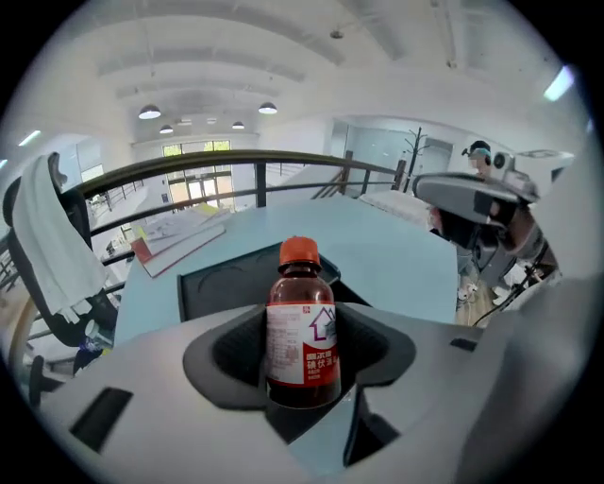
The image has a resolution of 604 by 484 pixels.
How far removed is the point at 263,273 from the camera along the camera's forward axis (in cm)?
23.1

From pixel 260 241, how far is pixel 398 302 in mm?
408

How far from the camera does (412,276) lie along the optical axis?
0.339 meters

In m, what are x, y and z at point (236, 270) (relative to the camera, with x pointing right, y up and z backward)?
(-0.110, -0.054, -0.228)

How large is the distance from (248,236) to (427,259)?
2.068 feet

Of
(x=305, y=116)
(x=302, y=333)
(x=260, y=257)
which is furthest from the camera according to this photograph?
(x=305, y=116)

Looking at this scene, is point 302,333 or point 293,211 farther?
point 293,211

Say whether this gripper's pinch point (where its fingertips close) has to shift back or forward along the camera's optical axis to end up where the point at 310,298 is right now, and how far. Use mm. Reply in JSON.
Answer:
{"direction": "back", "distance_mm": 28}

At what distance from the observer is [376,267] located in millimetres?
368

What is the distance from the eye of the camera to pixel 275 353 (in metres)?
0.071

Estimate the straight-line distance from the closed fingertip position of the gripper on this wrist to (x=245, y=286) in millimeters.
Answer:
133

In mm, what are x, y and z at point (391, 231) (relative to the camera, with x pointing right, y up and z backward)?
(403, 35, -577)

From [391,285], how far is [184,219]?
62.6 cm

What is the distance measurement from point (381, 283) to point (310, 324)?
1.048 feet

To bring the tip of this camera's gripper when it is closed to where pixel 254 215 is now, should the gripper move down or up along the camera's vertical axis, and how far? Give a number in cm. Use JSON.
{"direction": "up", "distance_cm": 16.0}

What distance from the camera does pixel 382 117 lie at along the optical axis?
8.550ft

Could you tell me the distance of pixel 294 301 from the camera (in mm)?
80

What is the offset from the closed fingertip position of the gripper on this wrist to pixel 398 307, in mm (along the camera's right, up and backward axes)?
(204, -96, -147)

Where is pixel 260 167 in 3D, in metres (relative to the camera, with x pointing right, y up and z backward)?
(-0.234, 0.415, -0.764)

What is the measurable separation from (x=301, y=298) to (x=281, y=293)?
0.013 m

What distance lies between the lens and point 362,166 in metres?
1.424

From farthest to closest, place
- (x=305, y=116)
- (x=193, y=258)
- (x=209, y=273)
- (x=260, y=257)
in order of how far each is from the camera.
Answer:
(x=305, y=116), (x=193, y=258), (x=260, y=257), (x=209, y=273)

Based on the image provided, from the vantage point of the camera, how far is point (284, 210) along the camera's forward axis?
69.2 cm

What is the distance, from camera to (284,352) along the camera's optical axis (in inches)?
2.72

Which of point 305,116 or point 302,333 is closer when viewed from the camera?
point 302,333

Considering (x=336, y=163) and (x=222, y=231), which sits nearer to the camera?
(x=222, y=231)

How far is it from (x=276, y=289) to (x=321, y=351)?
4.6 centimetres
